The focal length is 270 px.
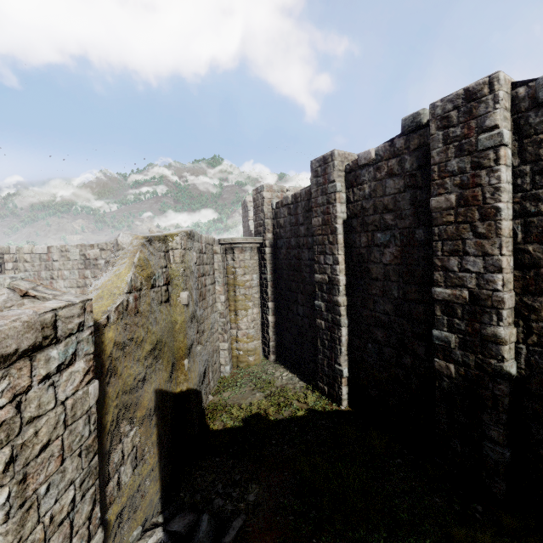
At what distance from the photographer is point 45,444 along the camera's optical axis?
9.53 feet

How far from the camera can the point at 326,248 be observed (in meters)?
9.20

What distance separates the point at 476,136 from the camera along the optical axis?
207 inches

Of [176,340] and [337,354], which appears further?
[337,354]

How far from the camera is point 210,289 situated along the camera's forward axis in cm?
1099

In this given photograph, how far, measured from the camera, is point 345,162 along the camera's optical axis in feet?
28.9

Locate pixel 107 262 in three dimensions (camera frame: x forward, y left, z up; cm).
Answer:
(540, 326, 18)

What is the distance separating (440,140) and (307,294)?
6761 millimetres

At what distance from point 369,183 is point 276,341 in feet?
28.1

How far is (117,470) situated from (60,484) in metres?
1.80

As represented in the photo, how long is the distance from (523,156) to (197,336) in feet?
28.1

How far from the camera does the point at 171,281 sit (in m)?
6.92

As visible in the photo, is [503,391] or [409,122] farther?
[409,122]

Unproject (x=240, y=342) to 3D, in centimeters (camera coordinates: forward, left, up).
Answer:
(1288, 145, -334)

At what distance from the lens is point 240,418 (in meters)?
9.01

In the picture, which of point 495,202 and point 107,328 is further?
point 495,202

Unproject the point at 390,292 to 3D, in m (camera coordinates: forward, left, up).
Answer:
(7.59, -3.32, -0.59)

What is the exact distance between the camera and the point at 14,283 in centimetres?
337

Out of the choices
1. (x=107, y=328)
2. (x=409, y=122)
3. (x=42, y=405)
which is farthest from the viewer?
(x=409, y=122)

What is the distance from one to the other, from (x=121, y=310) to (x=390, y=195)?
22.9 feet

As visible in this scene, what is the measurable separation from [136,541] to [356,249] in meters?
8.45

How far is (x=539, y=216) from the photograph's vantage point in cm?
484

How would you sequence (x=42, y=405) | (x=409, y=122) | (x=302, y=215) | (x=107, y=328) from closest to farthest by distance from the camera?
(x=42, y=405) < (x=107, y=328) < (x=409, y=122) < (x=302, y=215)
